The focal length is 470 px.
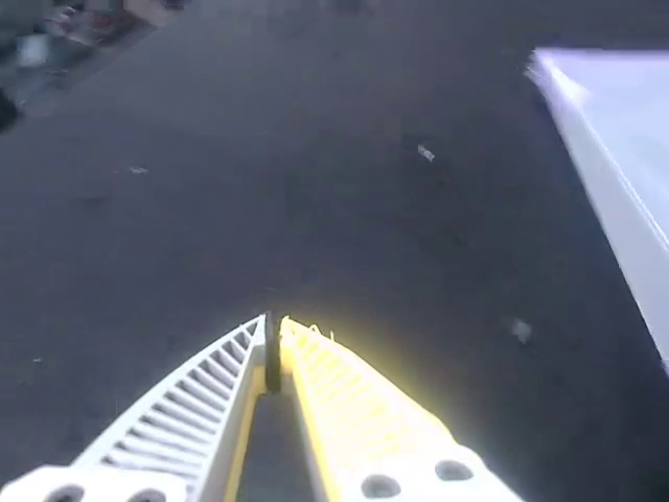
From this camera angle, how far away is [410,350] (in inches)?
8.21

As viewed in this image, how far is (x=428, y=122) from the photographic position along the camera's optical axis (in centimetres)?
27.8

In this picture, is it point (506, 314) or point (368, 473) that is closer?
point (368, 473)

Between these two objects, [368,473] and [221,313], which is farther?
[221,313]

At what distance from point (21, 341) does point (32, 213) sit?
0.092 m

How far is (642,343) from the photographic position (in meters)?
0.192

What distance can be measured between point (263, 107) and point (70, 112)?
0.158 metres

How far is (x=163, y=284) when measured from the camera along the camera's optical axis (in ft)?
0.834

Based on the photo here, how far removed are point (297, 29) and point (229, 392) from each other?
1.050 feet

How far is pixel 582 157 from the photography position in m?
0.241

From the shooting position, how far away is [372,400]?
0.095 meters

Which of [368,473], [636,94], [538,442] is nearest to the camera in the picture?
[368,473]

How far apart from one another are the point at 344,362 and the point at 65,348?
19.5 cm

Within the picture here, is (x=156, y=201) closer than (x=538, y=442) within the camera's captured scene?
No

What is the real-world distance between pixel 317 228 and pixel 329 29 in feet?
0.572

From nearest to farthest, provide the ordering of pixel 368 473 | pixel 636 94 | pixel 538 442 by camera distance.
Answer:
pixel 368 473 → pixel 538 442 → pixel 636 94

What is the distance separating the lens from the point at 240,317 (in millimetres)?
233

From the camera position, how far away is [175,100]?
0.340 meters

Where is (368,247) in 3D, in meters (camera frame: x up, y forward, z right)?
(-0.002, 0.241, 0.023)

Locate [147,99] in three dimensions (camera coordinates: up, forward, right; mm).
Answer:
(105, 348, -127)

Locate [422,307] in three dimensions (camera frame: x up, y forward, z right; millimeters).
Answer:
(-29, 218, 46)

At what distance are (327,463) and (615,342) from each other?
0.165 meters

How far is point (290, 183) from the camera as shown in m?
0.274
